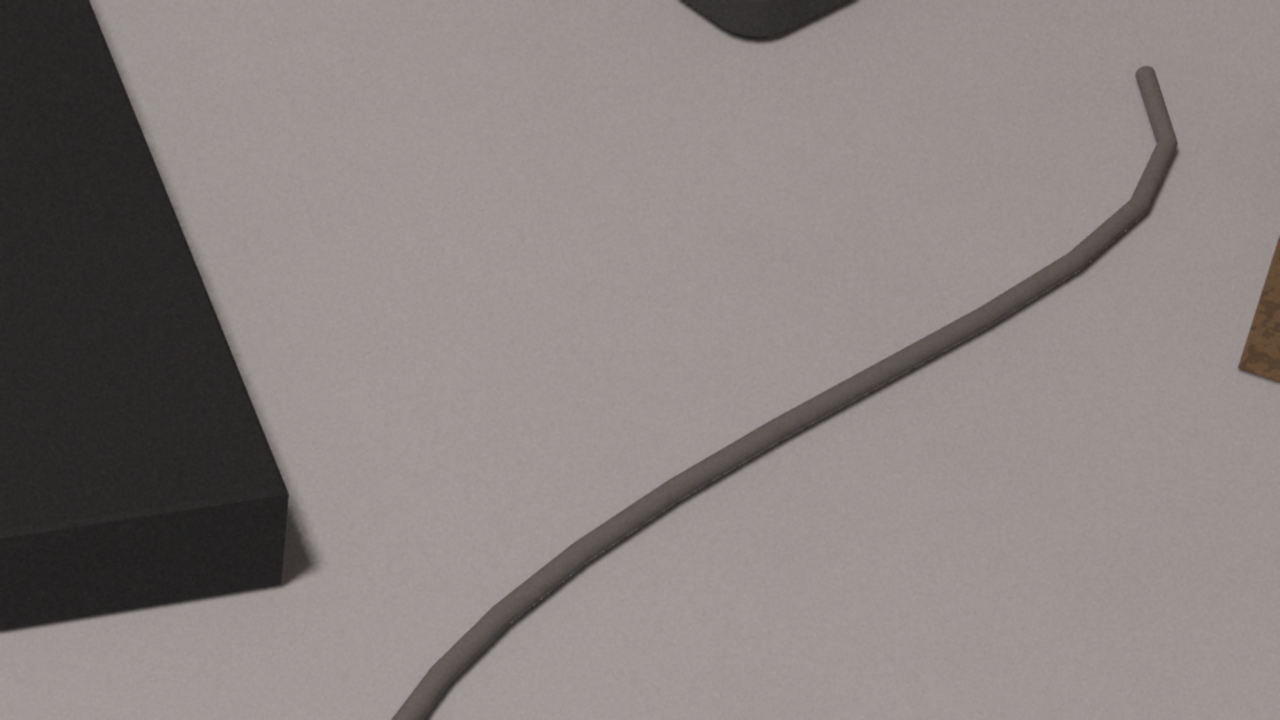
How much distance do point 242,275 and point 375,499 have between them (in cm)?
5.7

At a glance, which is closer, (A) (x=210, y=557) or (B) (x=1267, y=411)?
(A) (x=210, y=557)

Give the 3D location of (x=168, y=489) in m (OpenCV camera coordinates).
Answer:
(-0.069, 0.019, 0.525)

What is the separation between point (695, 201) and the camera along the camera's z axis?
626 mm

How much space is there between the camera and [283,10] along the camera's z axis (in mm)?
652

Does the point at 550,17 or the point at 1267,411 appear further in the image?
the point at 550,17

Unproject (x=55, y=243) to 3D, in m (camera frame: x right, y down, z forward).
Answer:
(-0.092, -0.018, 0.564)

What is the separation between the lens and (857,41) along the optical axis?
2.191 ft

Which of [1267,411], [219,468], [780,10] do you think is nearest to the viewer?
[219,468]

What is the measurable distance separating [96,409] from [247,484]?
27 mm

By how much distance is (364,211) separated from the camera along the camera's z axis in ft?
2.008

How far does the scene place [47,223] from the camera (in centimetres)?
56.7

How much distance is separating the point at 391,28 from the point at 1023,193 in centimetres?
11.9

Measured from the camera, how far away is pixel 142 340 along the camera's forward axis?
0.549 m

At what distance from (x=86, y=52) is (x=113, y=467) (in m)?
0.101

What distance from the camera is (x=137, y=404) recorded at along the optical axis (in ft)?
1.766

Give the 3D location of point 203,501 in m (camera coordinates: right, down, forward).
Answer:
(-0.064, 0.021, 0.525)

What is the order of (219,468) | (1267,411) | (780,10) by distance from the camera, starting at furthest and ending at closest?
(780,10) → (1267,411) → (219,468)

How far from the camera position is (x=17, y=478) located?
52.3 cm

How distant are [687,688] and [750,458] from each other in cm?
5.2

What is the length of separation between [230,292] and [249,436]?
0.061 metres

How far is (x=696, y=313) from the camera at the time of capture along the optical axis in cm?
60.3

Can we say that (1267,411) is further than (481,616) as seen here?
Yes
